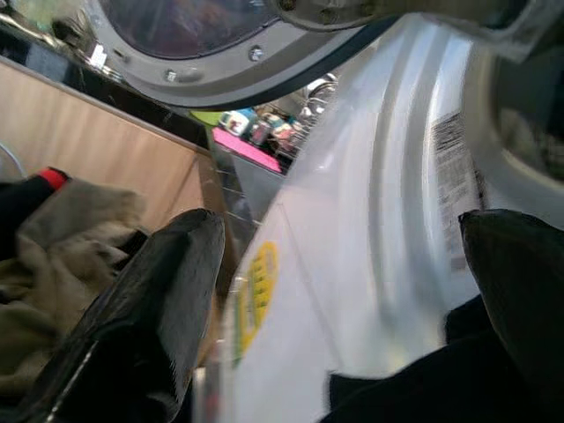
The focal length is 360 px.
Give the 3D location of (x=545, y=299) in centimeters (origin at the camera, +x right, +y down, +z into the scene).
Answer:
(5.2, 1.9, 7.1)

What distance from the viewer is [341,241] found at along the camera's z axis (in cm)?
18.4

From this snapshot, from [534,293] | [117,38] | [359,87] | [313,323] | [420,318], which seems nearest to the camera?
[534,293]

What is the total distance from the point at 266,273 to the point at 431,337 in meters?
0.138

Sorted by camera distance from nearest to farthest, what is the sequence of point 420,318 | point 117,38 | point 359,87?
point 420,318 < point 359,87 < point 117,38

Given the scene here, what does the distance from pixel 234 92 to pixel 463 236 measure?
234 mm

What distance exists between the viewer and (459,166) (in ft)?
0.544

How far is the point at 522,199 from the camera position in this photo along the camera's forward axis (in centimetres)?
13.5

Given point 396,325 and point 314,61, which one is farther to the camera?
point 314,61

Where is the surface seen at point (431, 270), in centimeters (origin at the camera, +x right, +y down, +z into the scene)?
(6.5, 2.8, 15.6)

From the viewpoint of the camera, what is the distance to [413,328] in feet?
0.473

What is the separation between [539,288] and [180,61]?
283 mm

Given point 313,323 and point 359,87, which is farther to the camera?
point 359,87

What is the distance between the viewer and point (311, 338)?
7.03 inches

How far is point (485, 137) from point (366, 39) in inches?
5.13

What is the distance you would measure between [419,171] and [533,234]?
0.369 ft

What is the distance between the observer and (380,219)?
0.589 feet

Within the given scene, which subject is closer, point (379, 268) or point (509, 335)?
point (509, 335)

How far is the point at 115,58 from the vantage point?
324 millimetres

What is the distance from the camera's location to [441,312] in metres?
0.145

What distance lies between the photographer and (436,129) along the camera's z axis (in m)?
0.187

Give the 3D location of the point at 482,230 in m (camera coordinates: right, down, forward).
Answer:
(0.051, 0.006, 0.090)

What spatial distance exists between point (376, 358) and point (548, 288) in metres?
0.085
